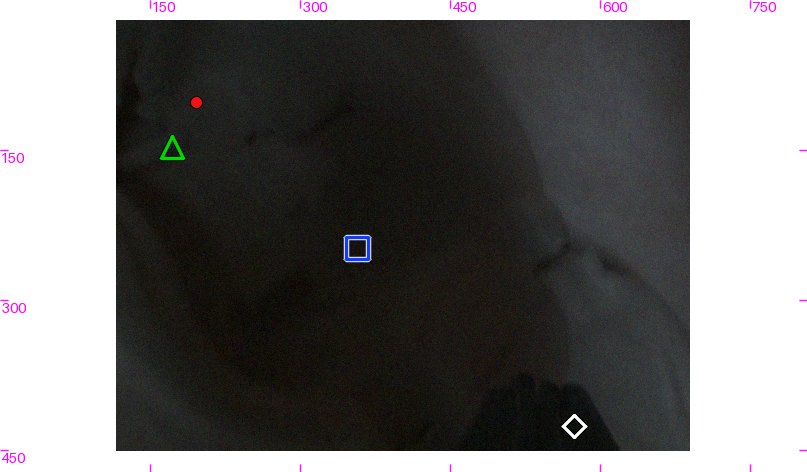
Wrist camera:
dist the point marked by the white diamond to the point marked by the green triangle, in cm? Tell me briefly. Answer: The distance is about 9.5 centimetres.
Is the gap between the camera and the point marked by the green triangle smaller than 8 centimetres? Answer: No
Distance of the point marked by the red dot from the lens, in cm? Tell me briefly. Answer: The point marked by the red dot sits about 14.5 centimetres away.
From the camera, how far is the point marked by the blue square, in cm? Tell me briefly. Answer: 15.0 centimetres, roughly.
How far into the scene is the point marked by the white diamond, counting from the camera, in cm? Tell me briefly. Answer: It's 8.0 centimetres away.
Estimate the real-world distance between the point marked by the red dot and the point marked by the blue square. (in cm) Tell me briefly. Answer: They're about 4.0 centimetres apart.
